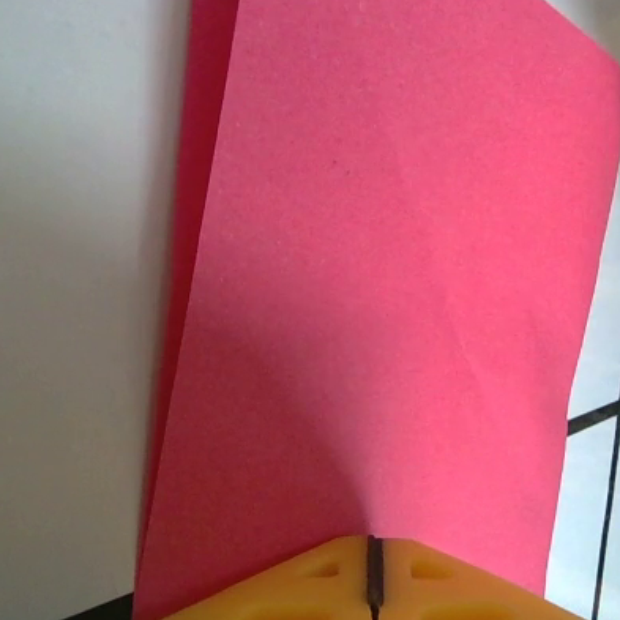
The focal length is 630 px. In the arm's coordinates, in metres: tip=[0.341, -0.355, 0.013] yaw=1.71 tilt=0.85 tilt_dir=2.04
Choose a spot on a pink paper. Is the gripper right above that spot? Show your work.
Pink paper: at (423, 125)
Going straight down, the gripper lands at: (358, 561)
Gap right in the image ≈ 0.013 m
Gap up in the image ≈ 0.065 m
Image right, in the arm's axes = (cos(yaw), sin(yaw)) = (cos(1.71), sin(1.71)) = (-0.139, 0.990)
Image up, in the arm's axes = (-sin(yaw), cos(yaw)) = (-0.990, -0.139)
Move = gap right × image right + gap up × image up = 0.013 × (-0.139, 0.990) + 0.065 × (-0.990, -0.139) = (-0.066, 0.004) m
Goal = tip + move = (0.341, -0.355) + (-0.066, 0.004) = (0.275, -0.351) m
Distance to move = √((-0.066)² + 0.004²) = 0.066 m
Lined up (within 0.02 m)? 0.066 ≥ 0.02, so no
